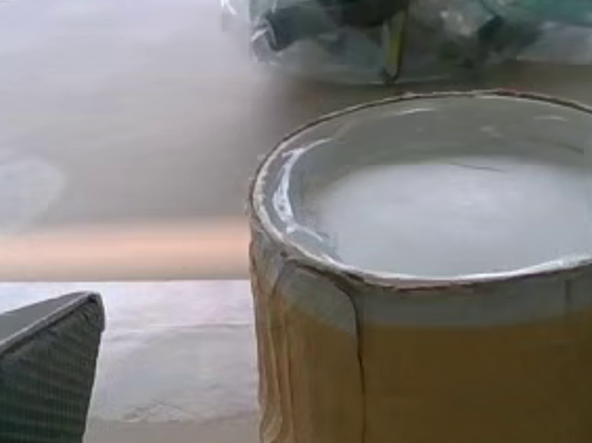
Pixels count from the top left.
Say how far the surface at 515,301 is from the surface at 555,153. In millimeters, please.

33

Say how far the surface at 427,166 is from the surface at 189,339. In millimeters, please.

123

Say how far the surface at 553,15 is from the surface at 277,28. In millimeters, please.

120

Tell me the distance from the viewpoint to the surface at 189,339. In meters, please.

0.221

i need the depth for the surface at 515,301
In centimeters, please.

8.3

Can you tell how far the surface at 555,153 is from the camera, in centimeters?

10.8

